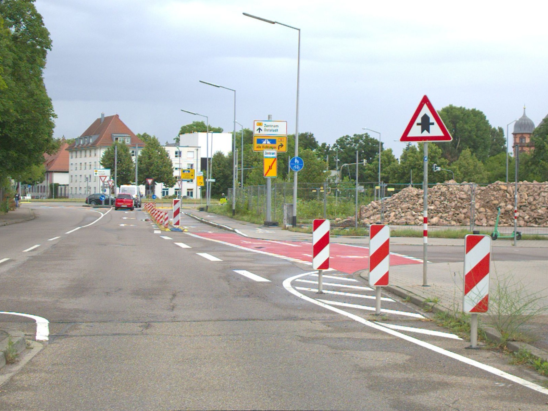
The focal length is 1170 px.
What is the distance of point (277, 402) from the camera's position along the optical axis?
847cm

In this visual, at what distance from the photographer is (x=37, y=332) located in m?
12.7

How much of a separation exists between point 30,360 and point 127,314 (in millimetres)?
4142

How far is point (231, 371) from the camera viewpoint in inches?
392

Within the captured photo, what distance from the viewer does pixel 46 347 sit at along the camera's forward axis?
37.4 feet

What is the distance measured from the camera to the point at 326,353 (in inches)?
437

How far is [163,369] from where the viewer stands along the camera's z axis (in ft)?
33.1

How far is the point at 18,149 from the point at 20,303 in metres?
47.5

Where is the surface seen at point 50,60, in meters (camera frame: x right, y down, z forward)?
(-11.96, -7.72, 62.45)

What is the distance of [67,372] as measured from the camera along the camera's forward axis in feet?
32.1

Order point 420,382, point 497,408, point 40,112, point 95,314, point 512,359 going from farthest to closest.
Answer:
point 40,112
point 95,314
point 512,359
point 420,382
point 497,408

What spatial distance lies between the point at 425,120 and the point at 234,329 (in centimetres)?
648

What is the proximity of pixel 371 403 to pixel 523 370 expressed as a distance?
7.79 feet

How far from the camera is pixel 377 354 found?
1112 cm

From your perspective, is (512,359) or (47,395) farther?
(512,359)

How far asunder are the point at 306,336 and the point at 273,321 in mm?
1509

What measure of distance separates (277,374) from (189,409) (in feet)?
5.40

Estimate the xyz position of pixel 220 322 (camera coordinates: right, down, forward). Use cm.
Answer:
(-63, 137, 1384)

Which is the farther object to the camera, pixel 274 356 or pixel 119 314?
pixel 119 314

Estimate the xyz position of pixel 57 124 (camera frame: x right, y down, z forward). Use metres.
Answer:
(-11.42, -4.26, 61.63)

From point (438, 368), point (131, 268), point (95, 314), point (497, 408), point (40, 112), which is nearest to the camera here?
point (497, 408)

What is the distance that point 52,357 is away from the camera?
34.9 feet

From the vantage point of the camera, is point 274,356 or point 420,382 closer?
point 420,382
